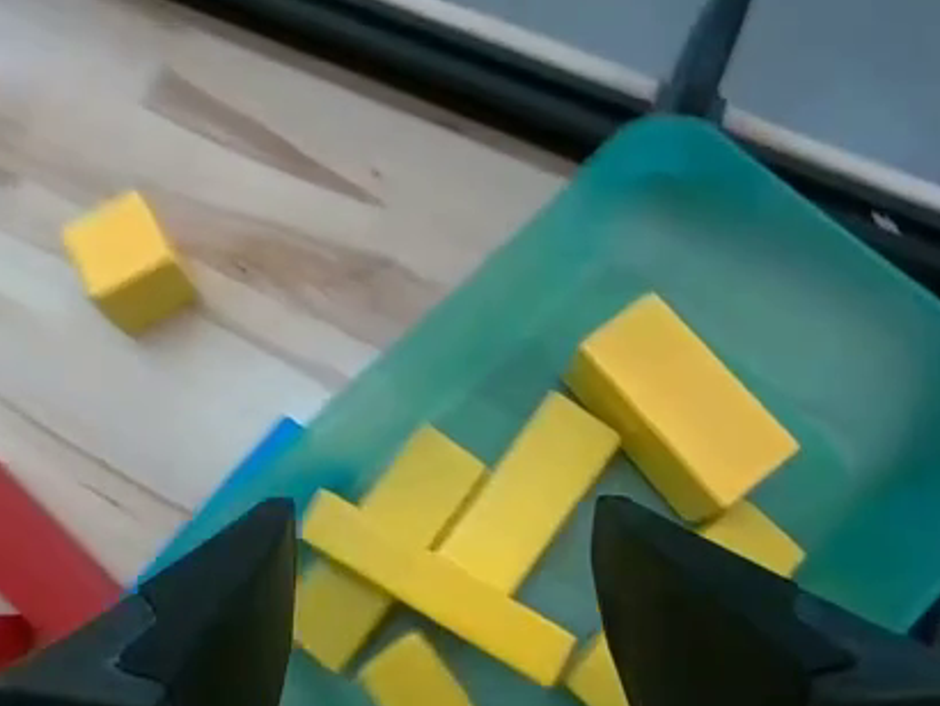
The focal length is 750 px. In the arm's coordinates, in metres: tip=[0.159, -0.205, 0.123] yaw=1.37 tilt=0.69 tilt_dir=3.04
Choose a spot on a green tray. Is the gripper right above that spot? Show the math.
Green tray: pixel (909, 402)
Going straight down, the gripper lands at: (435, 593)
Gap right in the image ≈ 0.144 m
Gap up in the image ≈ 0.057 m
Image right, in the arm's axes = (cos(yaw), sin(yaw)) = (cos(1.37), sin(1.37)) = (0.199, 0.980)
Image up, in the arm's axes = (-sin(yaw), cos(yaw)) = (-0.980, 0.199)
Move = gap right × image right + gap up × image up = 0.144 × (0.199, 0.980) + 0.057 × (-0.980, 0.199) = (-0.027, 0.152) m
Goal = tip + move = (0.159, -0.205) + (-0.027, 0.152) = (0.132, -0.053) m
Distance to move = √((-0.027)² + 0.152²) = 0.154 m
Lined up (within 0.02 m)? 0.154 ≥ 0.02, so no
